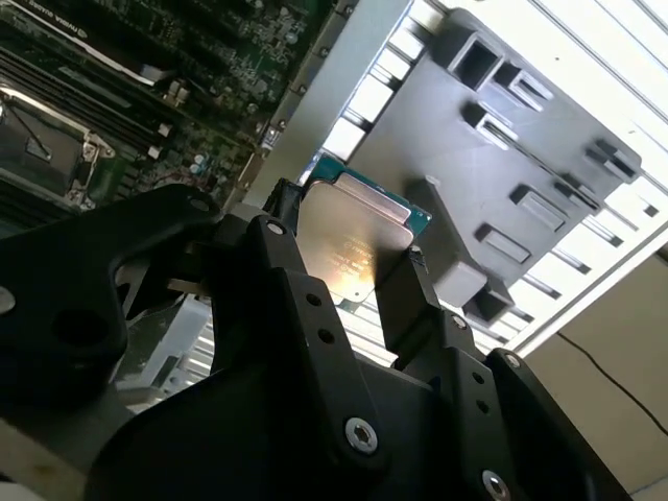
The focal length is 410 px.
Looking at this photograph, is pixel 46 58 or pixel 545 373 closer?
pixel 46 58

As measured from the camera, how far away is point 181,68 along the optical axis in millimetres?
298

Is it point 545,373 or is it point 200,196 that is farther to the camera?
point 545,373

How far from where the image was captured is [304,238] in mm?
141

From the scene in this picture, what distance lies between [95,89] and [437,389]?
1.066 ft

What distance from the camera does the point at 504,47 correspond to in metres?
0.311

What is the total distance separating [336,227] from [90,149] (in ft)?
0.924

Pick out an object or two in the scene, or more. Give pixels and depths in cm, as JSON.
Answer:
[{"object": "case", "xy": [43, 145], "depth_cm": 32.6}]

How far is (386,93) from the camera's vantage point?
13.04 inches

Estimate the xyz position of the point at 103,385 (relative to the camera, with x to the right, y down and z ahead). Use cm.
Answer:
(-3.5, 2.1, 6.3)

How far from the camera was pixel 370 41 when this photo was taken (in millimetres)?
155

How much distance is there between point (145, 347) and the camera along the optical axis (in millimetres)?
318

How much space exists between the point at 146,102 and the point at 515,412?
1.036 feet

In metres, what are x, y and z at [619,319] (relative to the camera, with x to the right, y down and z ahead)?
(1.078, 0.265, 1.540)

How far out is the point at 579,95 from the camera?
1.107 feet

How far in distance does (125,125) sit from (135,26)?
0.071 metres

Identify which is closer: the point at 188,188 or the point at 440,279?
the point at 188,188

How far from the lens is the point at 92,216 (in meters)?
0.083
